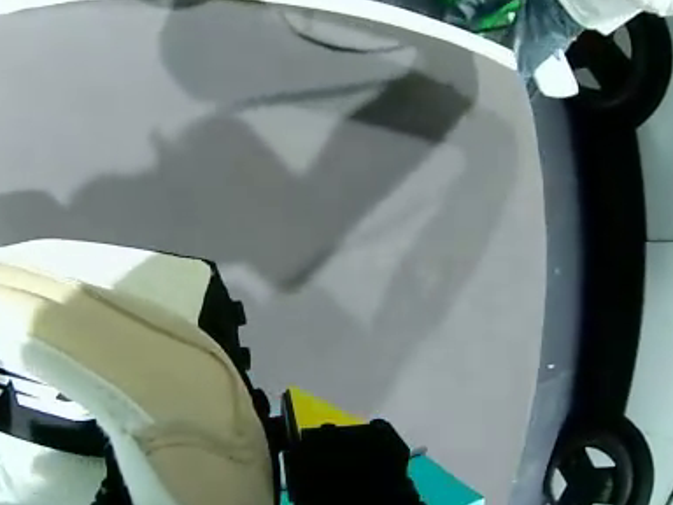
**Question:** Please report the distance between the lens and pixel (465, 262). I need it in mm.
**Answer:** Roughly 506 mm from the viewpoint.

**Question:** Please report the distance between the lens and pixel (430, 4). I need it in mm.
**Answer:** Roughly 1510 mm from the viewpoint.

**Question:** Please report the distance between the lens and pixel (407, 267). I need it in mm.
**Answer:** Roughly 463 mm from the viewpoint.

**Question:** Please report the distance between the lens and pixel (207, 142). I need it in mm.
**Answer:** Roughly 360 mm from the viewpoint.

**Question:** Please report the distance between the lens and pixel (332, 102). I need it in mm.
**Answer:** Roughly 421 mm from the viewpoint.

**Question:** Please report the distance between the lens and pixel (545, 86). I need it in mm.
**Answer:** Roughly 1238 mm from the viewpoint.

